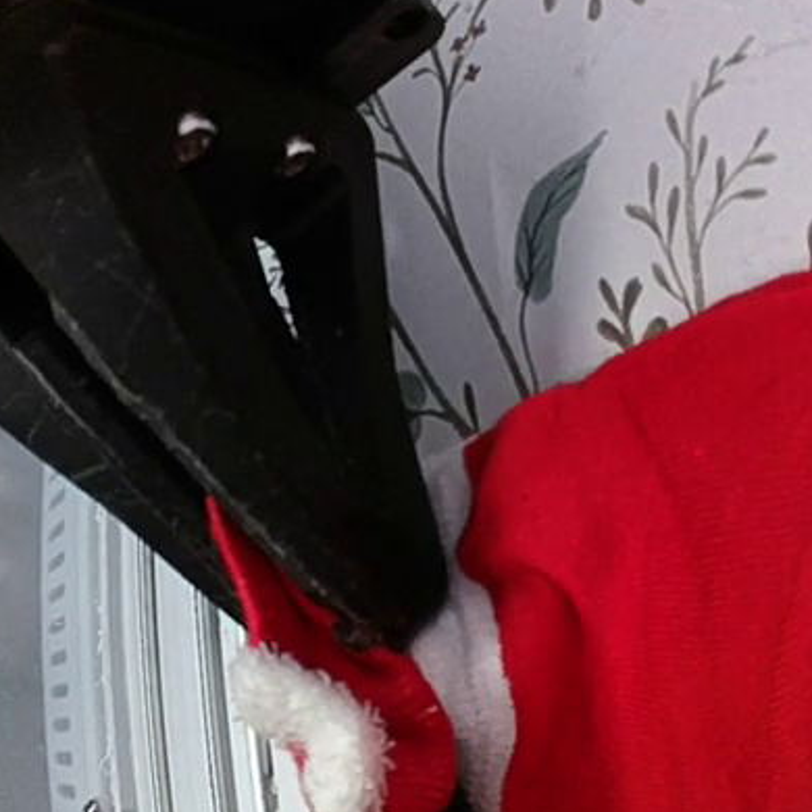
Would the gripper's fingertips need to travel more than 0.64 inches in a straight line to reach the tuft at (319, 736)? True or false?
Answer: True.
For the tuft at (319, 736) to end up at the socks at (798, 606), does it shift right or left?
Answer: right
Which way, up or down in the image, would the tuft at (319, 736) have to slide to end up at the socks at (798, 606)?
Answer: up
